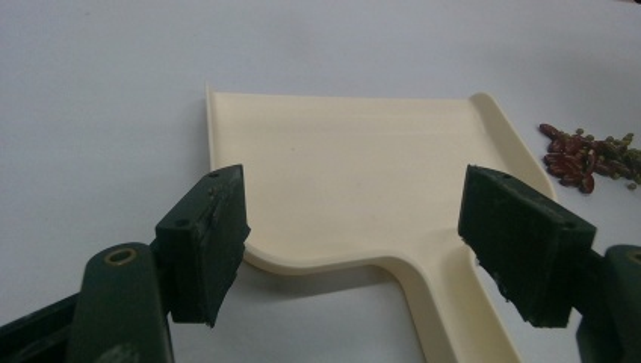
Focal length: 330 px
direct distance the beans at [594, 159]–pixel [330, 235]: 199 mm.
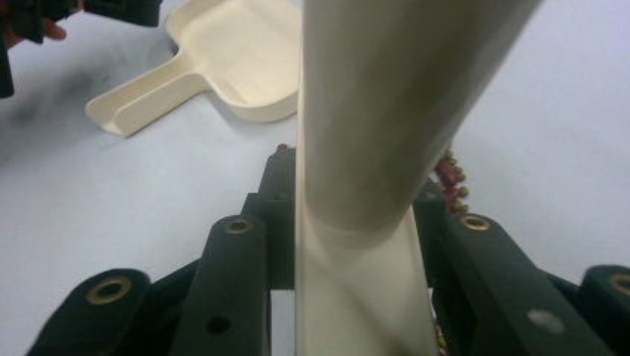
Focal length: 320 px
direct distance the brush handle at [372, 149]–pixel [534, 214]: 134 mm.
